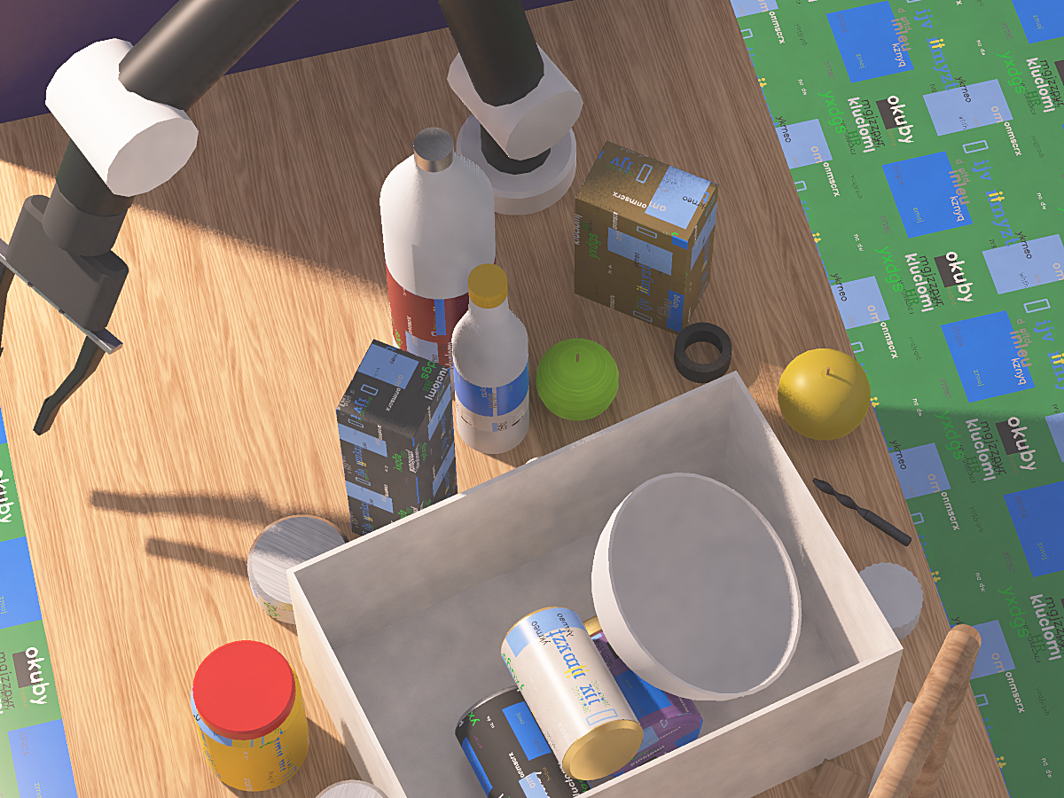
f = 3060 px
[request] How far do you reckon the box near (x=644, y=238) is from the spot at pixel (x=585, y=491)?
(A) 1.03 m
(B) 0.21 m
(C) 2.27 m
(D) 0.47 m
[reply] (B) 0.21 m
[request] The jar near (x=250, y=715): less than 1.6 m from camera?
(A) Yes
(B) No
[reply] (B) No
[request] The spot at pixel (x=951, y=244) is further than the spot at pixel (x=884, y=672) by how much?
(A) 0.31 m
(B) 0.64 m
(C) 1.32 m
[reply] (C) 1.32 m
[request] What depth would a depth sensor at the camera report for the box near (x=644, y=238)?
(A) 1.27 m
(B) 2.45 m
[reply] (B) 2.45 m
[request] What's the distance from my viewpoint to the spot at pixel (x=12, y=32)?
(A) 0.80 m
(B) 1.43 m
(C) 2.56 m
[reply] (C) 2.56 m
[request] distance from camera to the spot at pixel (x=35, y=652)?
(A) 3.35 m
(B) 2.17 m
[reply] (A) 3.35 m
